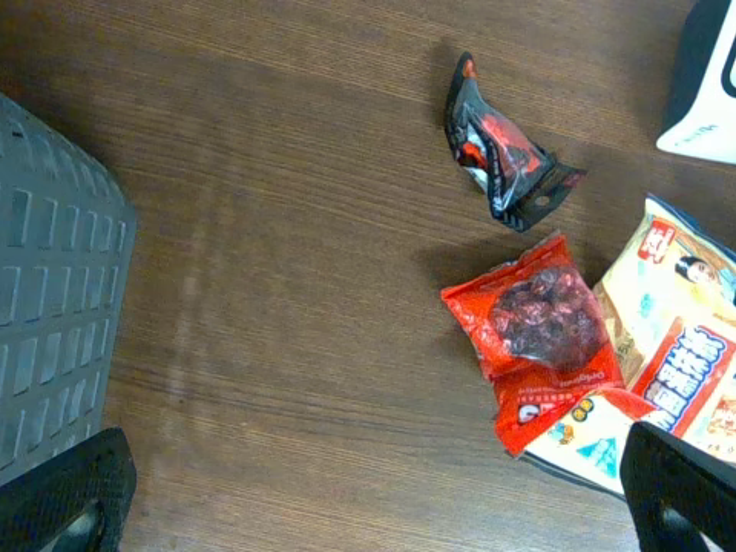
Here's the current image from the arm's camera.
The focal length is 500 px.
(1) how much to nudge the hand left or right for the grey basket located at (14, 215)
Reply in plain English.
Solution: 16.2 cm to the left to line up with the grey basket.
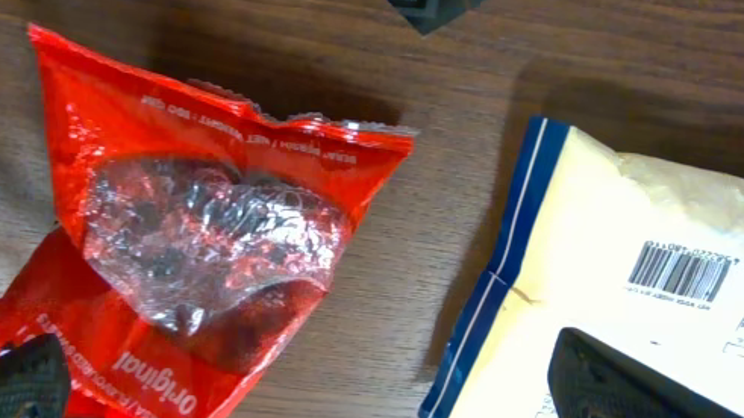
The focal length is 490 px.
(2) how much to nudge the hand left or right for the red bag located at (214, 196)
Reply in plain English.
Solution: 2.6 cm to the left to line up with the red bag.
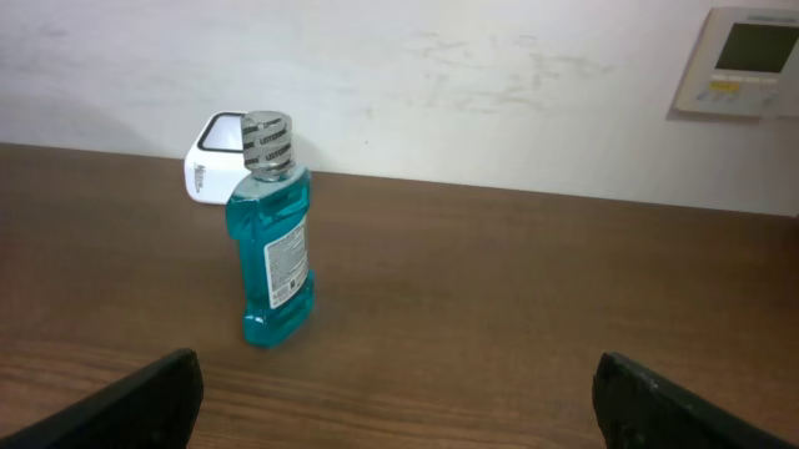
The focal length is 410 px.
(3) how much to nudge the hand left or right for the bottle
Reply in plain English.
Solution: 8.4 cm to the left to line up with the bottle.
